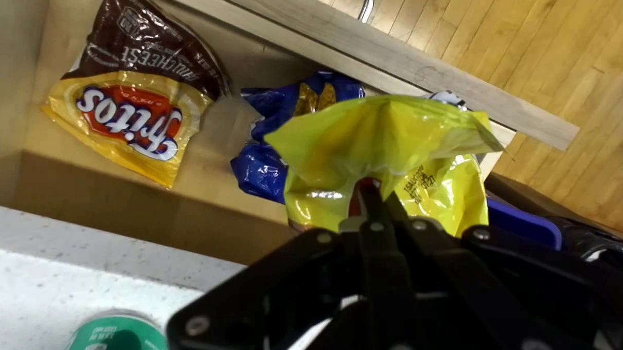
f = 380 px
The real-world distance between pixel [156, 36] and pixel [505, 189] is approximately 100.8 cm.
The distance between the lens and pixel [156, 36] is 28.2 cm.
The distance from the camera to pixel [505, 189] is 104.3 cm.
